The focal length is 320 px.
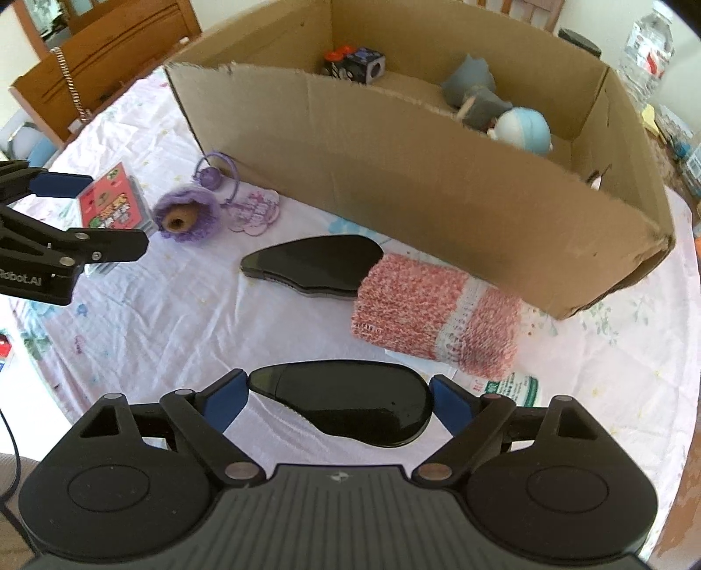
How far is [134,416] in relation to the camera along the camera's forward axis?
7.4 cm

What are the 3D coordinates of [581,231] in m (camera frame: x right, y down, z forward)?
(0.104, -0.030, 0.109)

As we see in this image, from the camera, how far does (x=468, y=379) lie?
0.154 meters

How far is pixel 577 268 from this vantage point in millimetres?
130

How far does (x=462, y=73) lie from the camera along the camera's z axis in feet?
0.734

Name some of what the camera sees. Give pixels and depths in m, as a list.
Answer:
- black case (345, 405): 0.121 m

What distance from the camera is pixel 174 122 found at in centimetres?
27.0

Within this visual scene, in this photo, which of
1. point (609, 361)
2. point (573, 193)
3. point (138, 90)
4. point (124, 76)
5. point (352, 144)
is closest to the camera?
point (573, 193)

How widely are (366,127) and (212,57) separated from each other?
142 millimetres

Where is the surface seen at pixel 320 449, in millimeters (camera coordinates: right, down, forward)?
(-10, 78, 159)

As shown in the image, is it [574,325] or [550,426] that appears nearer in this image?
[550,426]

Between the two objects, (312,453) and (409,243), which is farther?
(409,243)

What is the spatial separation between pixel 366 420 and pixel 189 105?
0.207 metres

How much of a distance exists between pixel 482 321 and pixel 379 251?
8.0 cm

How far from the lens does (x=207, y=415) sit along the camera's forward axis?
9.5cm

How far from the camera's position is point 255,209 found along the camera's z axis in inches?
8.52

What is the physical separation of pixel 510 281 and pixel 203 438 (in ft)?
0.574

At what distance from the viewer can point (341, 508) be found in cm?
4.7
